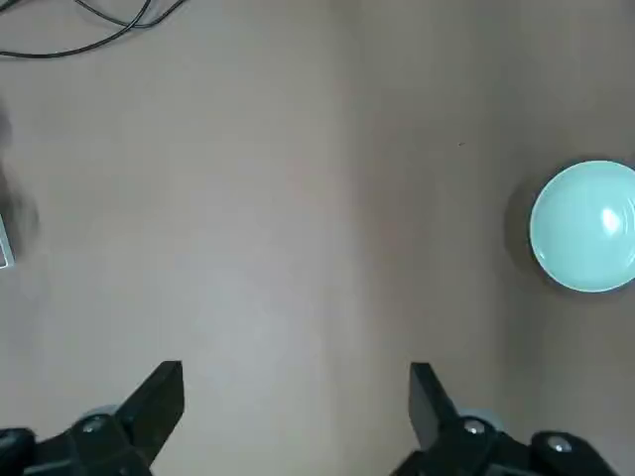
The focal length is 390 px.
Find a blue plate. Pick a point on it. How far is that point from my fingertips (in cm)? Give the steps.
Where the fingertips would meet: at (298, 368), depth ≈ 15.6 cm
Blue plate: at (582, 213), depth ≈ 58.8 cm
Forward = object depth - fingertip depth = 58.8 - 15.6 = 43.2 cm
Right of the fingertips ≈ 41.4 cm
Down from the fingertips ≈ -9.7 cm
Distance = sqrt(forward^2 + right^2 + down^2) = sqrt(43.2^2 + 41.4^2 + (-9.7)^2) = 60.6 cm
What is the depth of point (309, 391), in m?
0.619
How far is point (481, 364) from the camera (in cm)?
61.6
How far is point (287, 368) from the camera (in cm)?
61.6
